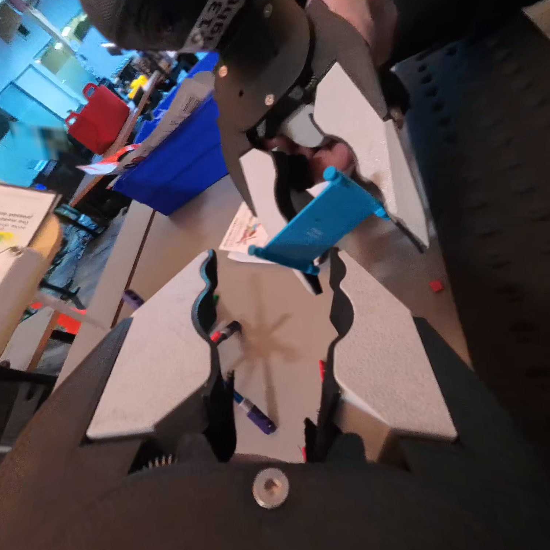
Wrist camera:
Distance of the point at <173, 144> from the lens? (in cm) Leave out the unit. 44
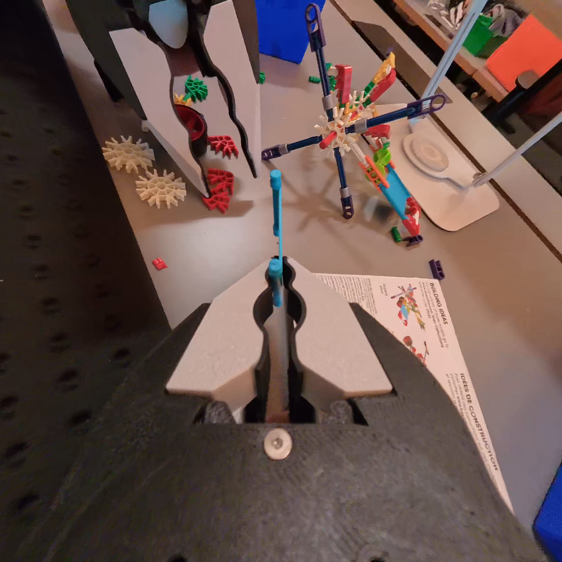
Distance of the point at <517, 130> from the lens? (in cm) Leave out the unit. 101
